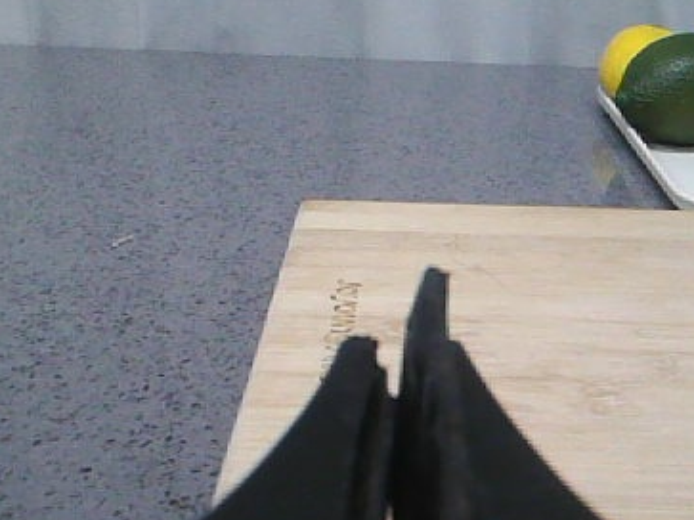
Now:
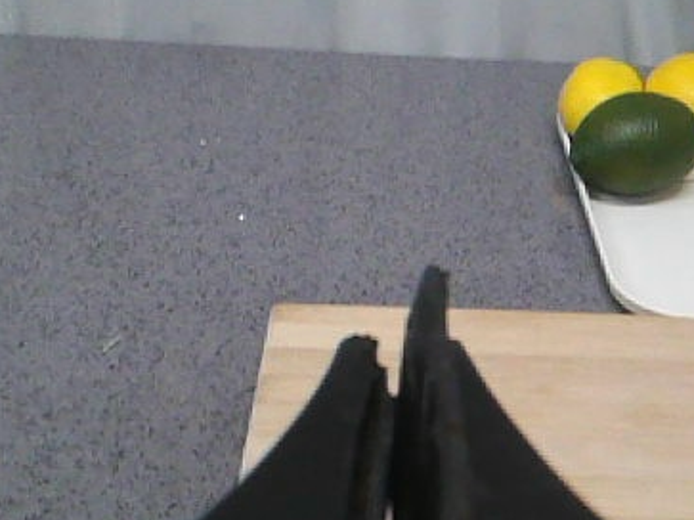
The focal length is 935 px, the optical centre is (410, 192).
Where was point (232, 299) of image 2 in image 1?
[256, 212]
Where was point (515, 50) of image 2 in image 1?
[547, 57]
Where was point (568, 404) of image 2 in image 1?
[642, 271]
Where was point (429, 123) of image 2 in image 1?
[462, 104]
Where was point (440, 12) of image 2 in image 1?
[469, 17]
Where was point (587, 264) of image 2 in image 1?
[645, 193]
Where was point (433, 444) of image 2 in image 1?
on the gripper
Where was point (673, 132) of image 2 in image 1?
out of view
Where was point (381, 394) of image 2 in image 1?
on the gripper
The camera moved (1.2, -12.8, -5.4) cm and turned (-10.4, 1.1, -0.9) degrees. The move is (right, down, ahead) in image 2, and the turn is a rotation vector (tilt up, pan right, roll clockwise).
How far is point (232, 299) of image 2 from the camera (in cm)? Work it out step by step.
In image 1: (256, 212)
Lens distortion: small
Corrected for the turn = (256, 212) rotated by (10.4, -1.1, 0.9) degrees = (236, 38)
Parallax in y = 38 - 299 = -261 px
Pixels from centre = 38 - 192 = -154 px
Depth = (focal length * move down - pixels from centre * move ahead) / parallax = (935 * (-12.8) - (-154) * (-5.4)) / (-261) = (-11968 - 831.6) / (-261) = -12799.6 / (-261) = 49.0 cm
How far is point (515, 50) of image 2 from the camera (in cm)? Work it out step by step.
In image 1: (547, 57)
Lens distortion: small
Corrected for the turn = (547, 57) rotated by (10.4, -1.1, 0.9) degrees = (538, -120)
Parallax in y = -120 - 50 = -170 px
Pixels from centre = -120 - 192 = -312 px
Depth = (focal length * move down - pixels from centre * move ahead) / parallax = (935 * (-12.8) - (-312) * (-5.4)) / (-170) = (-11968 - 1684.8) / (-170) = -13652.8 / (-170) = 80.3 cm
